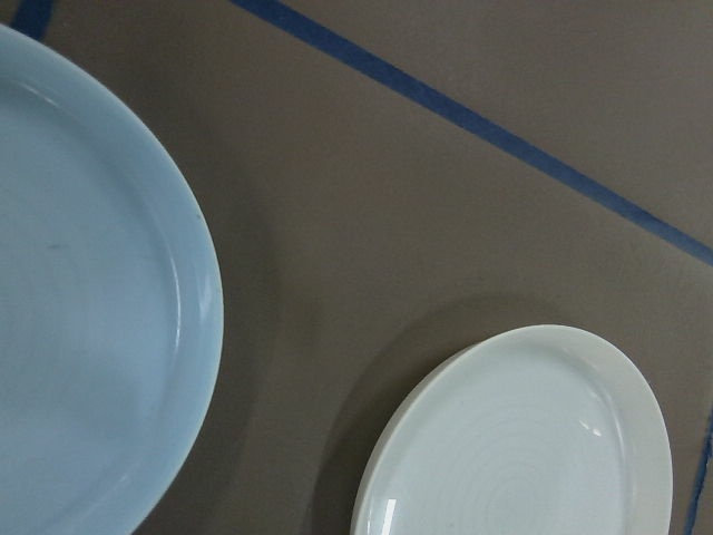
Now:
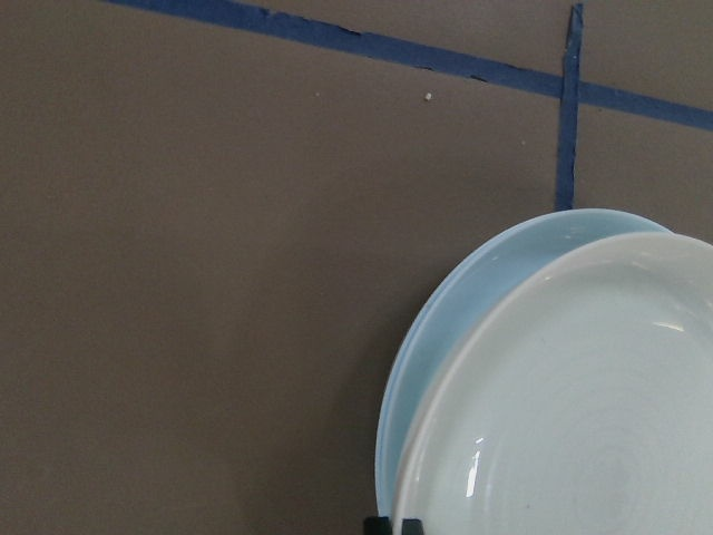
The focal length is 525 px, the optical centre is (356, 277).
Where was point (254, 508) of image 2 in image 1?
out of view
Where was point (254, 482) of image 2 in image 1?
out of view
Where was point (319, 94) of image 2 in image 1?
out of view
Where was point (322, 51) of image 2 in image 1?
out of view
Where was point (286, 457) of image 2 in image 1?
out of view
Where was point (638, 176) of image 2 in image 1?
[171, 73]
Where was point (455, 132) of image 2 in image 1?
out of view
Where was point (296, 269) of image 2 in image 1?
out of view
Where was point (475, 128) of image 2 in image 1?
out of view
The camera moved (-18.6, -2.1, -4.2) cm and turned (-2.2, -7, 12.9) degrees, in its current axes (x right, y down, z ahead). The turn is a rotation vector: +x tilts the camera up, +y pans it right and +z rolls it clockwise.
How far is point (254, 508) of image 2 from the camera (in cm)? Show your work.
Same point in image 1: out of view, so can't triangulate
Estimated depth ≈ 18.0 cm
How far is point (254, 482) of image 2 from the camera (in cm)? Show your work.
Same point in image 1: out of view, so can't triangulate
Estimated depth ≈ 18.0 cm
